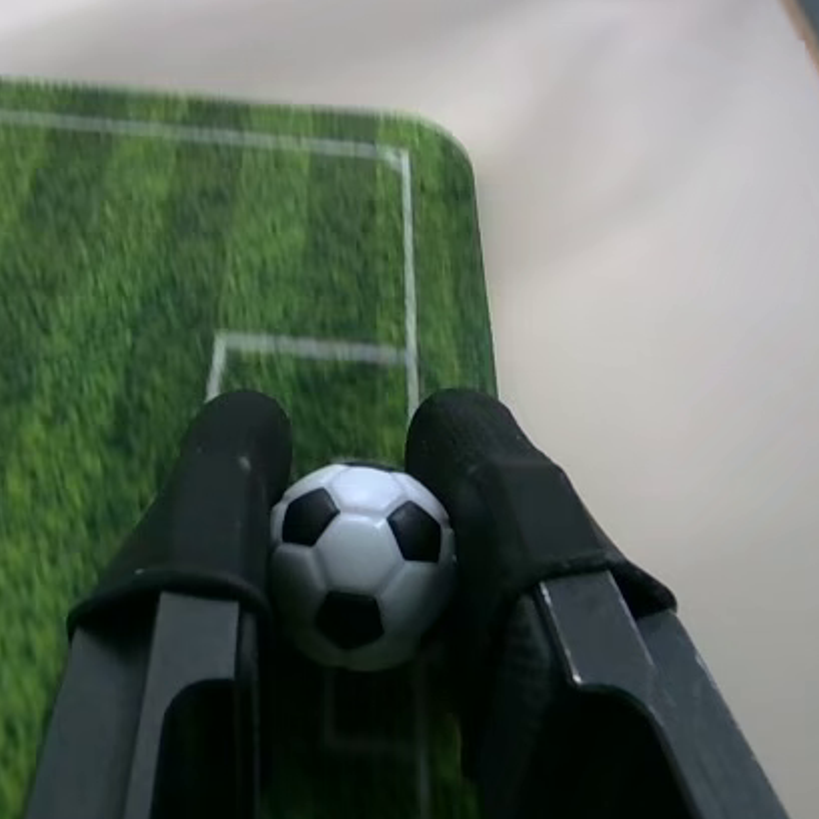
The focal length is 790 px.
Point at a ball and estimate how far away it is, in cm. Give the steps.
Position in the image: (357, 563)
Edges: (357, 671), (366, 465)
Size in the image = sqrt((366 - 357)**2 + (671 - 465)**2) = 206 px
True size ~ 2.1 cm
Depth = focal length * true size / size in the image = 790 * 2.1 / 206 = 8.1 cm
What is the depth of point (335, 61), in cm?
18.0
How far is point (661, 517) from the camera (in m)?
0.113
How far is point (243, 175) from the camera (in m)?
0.141
